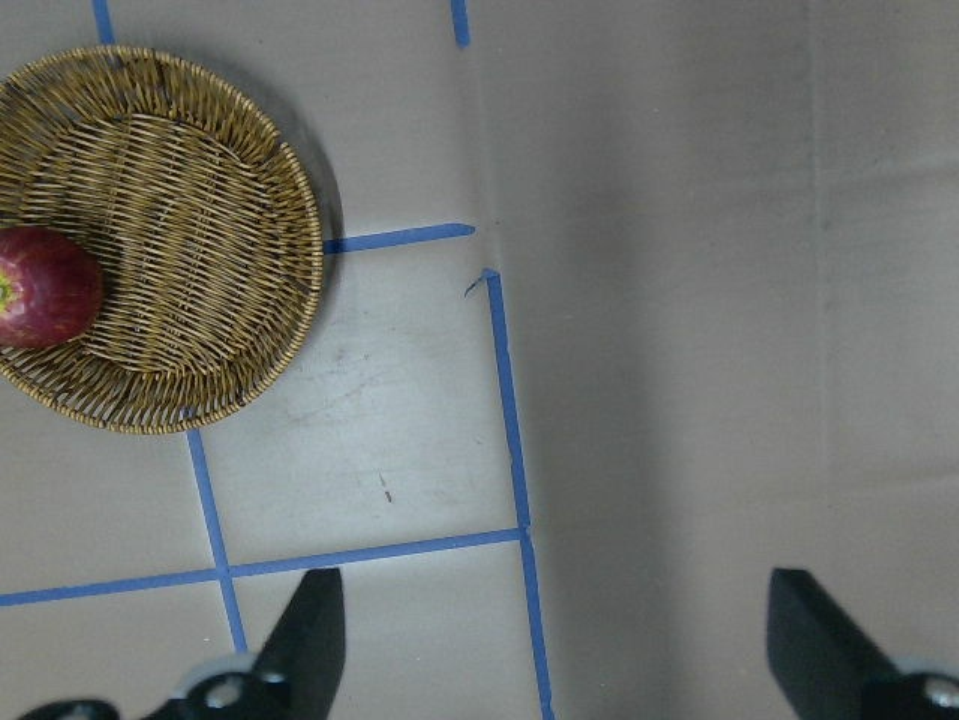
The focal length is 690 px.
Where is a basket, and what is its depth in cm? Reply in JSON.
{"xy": [135, 153], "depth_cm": 47.3}
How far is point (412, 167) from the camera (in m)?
0.487
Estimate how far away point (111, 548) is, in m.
0.535
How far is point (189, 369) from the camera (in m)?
0.501
